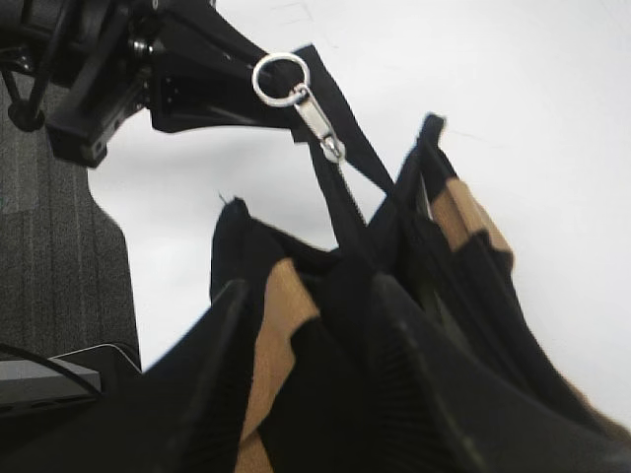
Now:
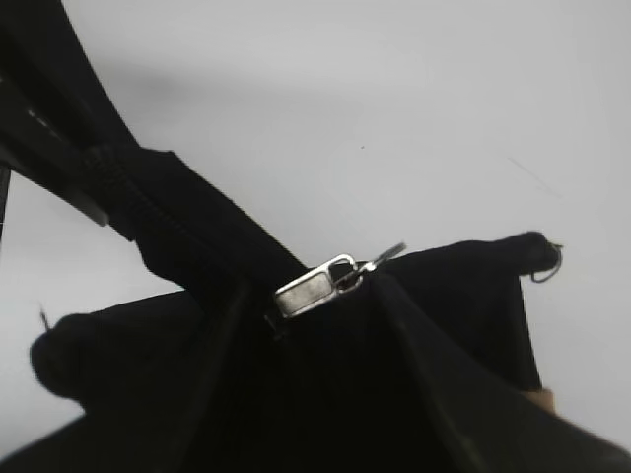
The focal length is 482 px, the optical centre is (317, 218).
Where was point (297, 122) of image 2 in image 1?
[301, 152]
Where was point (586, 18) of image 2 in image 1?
[479, 24]
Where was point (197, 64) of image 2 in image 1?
[224, 137]
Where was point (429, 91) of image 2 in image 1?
[384, 104]
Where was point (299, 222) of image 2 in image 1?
[323, 213]
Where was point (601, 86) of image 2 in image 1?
[506, 63]
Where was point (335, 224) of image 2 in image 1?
hidden
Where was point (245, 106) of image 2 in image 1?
[263, 153]
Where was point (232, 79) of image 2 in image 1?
[249, 139]
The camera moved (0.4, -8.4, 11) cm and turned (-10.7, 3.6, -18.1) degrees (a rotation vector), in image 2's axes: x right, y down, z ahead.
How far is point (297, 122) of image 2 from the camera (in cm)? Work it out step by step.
In image 1: (301, 152)
Lens distortion: small
Without the rotation = (301, 152) rotated by (10.7, -3.6, 18.1) degrees = (307, 51)
Parallax in y = 51 - 122 = -71 px
Pixels from centre = 51 - 218 = -167 px
Depth = (focal length * move down - pixels from centre * move ahead) / parallax = (482 * (-8.4) - (-167) * 11) / (-71) = (-4048.8 - (-1837)) / (-71) = -2211.8 / (-71) = 31.2 cm
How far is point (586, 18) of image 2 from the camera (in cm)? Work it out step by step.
In image 1: (479, 24)
Lens distortion: small
Without the rotation = (479, 24) rotated by (10.7, -3.6, 18.1) degrees = (528, -21)
Parallax in x = 528 - 586 = -58 px
Pixels from centre = 528 - 317 = 211 px
Depth = (focal length * move right - pixels from centre * move ahead) / parallax = (482 * 0.4 - 211 * 11) / (-58) = (192.8 - 2321) / (-58) = -2128.2 / (-58) = 36.7 cm
